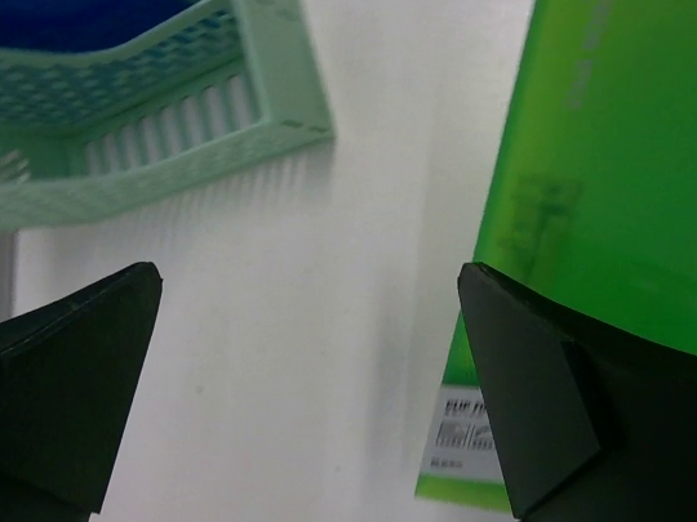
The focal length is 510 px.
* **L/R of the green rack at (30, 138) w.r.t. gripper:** left
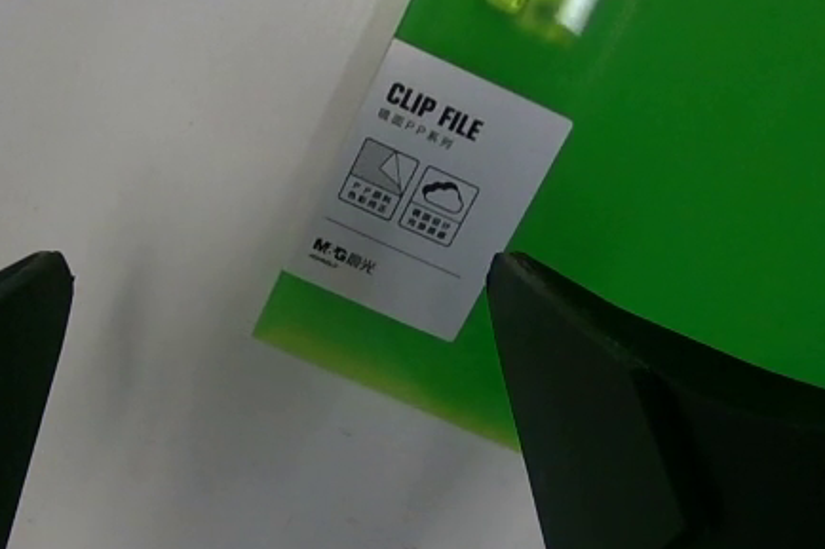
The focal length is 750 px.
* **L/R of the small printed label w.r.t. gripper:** right
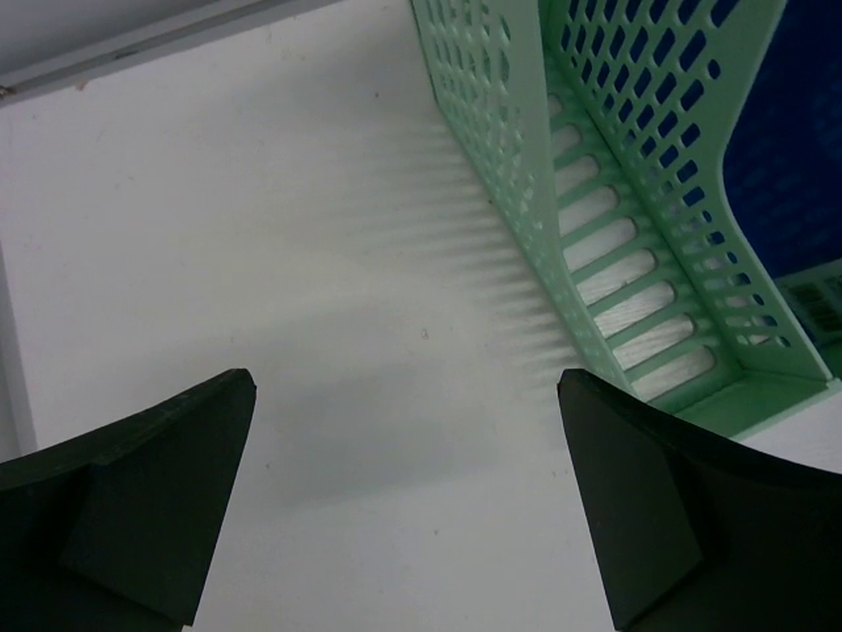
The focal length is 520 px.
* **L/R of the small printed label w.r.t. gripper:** right
